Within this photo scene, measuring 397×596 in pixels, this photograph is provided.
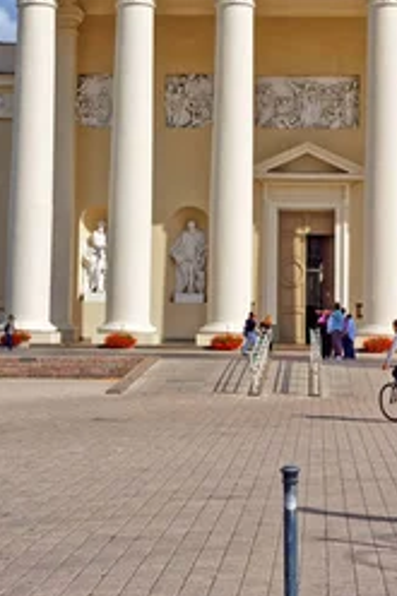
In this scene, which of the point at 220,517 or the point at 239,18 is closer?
the point at 220,517

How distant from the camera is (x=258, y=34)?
45.3 m

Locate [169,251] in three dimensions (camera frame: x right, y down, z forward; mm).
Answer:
(-893, -1456, 45308)

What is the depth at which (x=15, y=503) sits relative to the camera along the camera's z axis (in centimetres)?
1441

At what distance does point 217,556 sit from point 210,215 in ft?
97.0

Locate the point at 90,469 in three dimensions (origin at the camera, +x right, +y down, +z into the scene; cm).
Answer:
(-123, 194, 1696)

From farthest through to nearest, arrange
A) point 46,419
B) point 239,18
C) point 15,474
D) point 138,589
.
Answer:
point 239,18 → point 46,419 → point 15,474 → point 138,589

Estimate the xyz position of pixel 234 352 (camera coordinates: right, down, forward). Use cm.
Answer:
(96, 142, 3905)

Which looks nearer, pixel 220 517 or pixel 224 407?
pixel 220 517

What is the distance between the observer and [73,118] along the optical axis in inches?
1753

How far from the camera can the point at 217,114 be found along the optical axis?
40500mm

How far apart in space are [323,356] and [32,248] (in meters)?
9.04

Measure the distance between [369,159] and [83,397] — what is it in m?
15.0

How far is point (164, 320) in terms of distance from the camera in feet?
149

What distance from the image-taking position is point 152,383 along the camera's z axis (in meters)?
30.9

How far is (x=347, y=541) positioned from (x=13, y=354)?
2532 centimetres

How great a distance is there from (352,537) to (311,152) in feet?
108

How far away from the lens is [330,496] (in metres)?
15.0

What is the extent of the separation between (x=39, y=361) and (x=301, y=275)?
13.6 m

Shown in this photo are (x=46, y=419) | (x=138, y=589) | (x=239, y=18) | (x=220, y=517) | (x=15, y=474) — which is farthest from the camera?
(x=239, y=18)

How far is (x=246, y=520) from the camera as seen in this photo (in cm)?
1325

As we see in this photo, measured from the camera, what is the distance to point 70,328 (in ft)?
145
